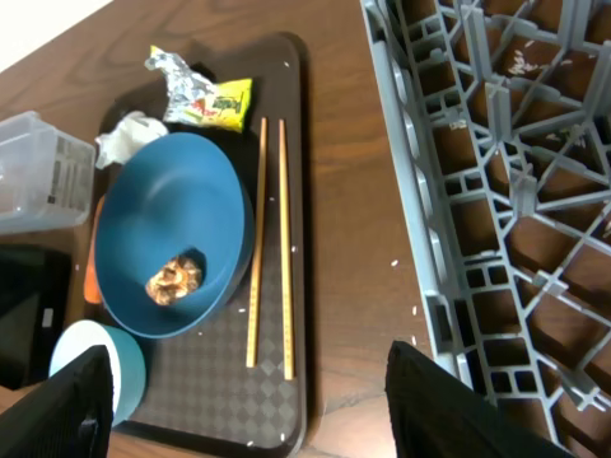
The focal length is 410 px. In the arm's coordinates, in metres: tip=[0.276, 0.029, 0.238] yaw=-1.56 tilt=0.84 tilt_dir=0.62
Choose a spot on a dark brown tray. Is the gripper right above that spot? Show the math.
Dark brown tray: pixel (219, 409)
Spot straight below the gripper: (441, 341)
Error right in the image ≈ -0.198 m
Error up in the image ≈ -0.066 m
Image right, in the arm's axes = (cos(yaw), sin(yaw)) = (cos(-1.56), sin(-1.56)) = (0.011, -1.000)
Image up, in the arm's axes = (-sin(yaw), cos(yaw)) = (1.000, 0.011)
Move = error right × image right + error up × image up = -0.198 × (0.011, -1.000) + (-0.066) × (1.000, 0.011) = (-0.068, 0.197) m
New position = tip + move = (0.276, 0.029) + (-0.068, 0.197) = (0.208, 0.226) m
Distance to move = √((-0.068)² + 0.197²) = 0.208 m
Lined up (within 0.02 m)? 0.208 ≥ 0.02, so no
